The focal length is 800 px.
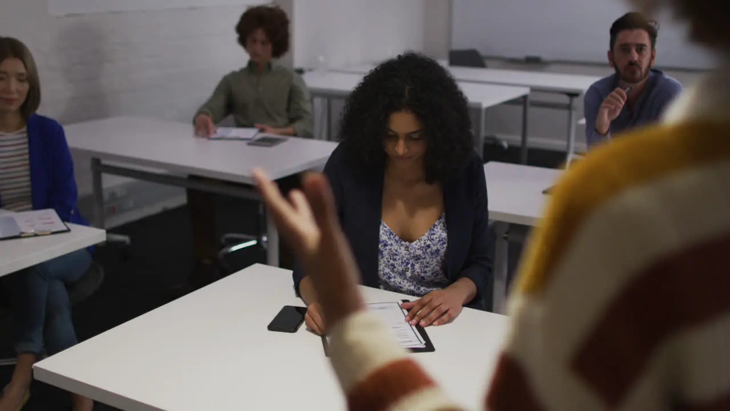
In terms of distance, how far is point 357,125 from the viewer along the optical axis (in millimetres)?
2094

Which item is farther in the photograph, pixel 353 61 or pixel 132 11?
pixel 353 61

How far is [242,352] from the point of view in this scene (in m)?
1.60

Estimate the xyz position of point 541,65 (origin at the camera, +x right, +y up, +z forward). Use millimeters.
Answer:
(1528, 1212, 6891)

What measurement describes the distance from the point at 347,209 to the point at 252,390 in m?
0.76

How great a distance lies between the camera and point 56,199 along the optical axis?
9.18 ft

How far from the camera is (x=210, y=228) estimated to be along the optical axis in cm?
390

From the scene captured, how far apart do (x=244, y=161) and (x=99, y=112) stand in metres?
1.62

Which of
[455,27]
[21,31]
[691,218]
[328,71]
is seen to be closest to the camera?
[691,218]

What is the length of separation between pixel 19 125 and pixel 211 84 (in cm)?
245

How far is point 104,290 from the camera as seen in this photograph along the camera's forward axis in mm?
3729

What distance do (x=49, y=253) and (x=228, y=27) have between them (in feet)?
10.8

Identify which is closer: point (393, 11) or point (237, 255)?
point (237, 255)

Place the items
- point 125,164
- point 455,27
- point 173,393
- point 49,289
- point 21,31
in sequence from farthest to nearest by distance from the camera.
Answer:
point 455,27 → point 125,164 → point 21,31 → point 49,289 → point 173,393

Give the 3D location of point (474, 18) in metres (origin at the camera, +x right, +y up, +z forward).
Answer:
(0.97, 1.67, 7.10)

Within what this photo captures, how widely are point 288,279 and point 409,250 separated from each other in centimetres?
32

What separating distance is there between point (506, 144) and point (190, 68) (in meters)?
3.00

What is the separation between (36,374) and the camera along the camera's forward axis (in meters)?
1.50

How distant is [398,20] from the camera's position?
7.00 meters

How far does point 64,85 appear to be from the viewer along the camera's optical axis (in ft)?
13.9

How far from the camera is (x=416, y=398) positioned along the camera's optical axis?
57 centimetres

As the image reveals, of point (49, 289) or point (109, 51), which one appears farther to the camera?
point (109, 51)

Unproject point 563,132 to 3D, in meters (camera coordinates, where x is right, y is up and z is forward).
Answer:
(1.75, 0.64, 7.02)
